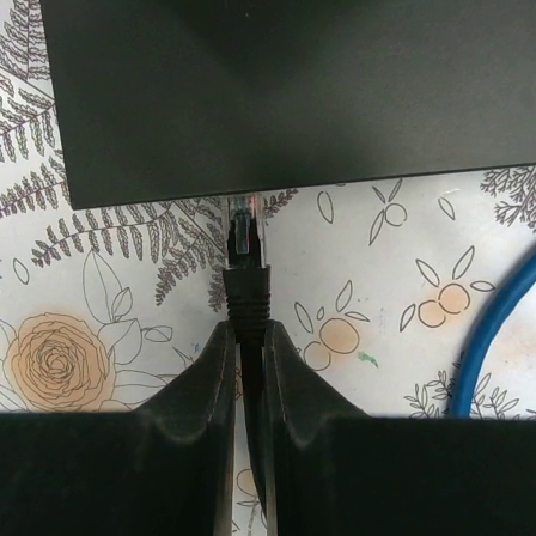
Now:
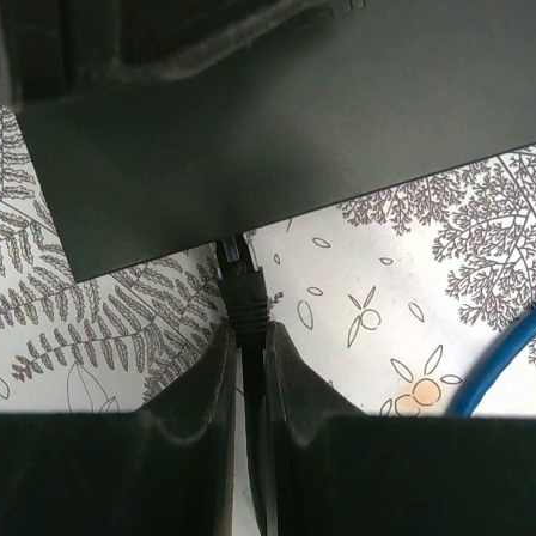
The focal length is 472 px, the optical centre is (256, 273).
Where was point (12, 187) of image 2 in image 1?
[37, 67]
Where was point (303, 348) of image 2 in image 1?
[321, 244]
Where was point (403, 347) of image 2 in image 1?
[430, 247]
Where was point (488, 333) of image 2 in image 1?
[528, 235]
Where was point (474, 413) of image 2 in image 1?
[506, 326]
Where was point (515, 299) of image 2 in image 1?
out of view
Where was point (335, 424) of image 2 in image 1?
on the gripper
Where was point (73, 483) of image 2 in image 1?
on the gripper
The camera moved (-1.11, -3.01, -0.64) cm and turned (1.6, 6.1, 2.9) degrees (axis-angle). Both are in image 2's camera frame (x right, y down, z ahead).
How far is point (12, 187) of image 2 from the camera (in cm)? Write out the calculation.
Same point in image 1: (37, 67)
Lens distortion: small
Corrected for the turn = (37, 67) rotated by (-1.6, -6.1, -2.9) degrees = (-35, 84)
Shift in y = 84 - 187 = -103 px
Pixels from centre = 84 - 273 = -189 px
Depth = (focal length * move down - pixels from centre * move ahead) / shift = (472 * (-3.01) - (-189) * (-0.64)) / (-103) = (-1420.72 - 120.96) / (-103) = -1541.68 / (-103) = 15.0 cm
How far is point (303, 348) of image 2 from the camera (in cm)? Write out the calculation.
Same point in image 1: (321, 244)
Lens distortion: small
Corrected for the turn = (321, 244) rotated by (-1.6, -6.1, -2.9) degrees = (269, 255)
Shift in y = 255 - 348 = -93 px
Pixels from centre = 255 - 273 = -18 px
Depth = (focal length * move down - pixels from centre * move ahead) / shift = (472 * (-3.01) - (-18) * (-0.64)) / (-93) = (-1420.72 - 11.52) / (-93) = -1432.24 / (-93) = 15.4 cm
